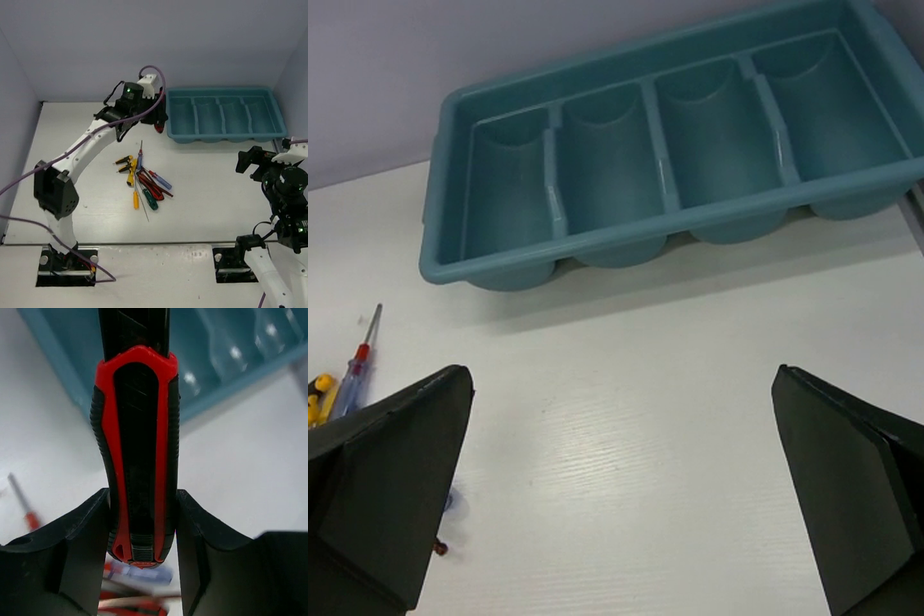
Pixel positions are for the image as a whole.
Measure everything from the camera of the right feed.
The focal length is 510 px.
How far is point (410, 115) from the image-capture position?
697 millimetres

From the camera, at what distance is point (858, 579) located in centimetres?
9.5

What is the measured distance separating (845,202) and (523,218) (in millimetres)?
351

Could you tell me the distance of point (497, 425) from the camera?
49.6cm

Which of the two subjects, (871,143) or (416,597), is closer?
(416,597)

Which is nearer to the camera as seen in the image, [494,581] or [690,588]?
[690,588]

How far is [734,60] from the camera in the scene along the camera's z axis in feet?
1.99

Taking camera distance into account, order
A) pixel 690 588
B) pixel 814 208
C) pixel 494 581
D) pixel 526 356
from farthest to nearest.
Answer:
pixel 526 356 > pixel 814 208 > pixel 494 581 > pixel 690 588

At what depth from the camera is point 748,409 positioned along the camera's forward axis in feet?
1.46

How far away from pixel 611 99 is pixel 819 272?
0.34 m

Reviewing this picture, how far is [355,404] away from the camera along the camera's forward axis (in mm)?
545

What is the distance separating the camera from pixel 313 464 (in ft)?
0.26

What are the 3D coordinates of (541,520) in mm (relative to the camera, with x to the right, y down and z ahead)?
(-64, 185, 440)

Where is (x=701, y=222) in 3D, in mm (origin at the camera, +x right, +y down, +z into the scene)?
(76, -76, 449)

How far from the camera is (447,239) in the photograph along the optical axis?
1.756ft

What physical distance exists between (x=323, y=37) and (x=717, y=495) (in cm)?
67.0

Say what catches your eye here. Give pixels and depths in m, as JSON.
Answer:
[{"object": "thin screwdriver", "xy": [357, 359], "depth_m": 0.558}]

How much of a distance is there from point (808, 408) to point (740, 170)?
481mm
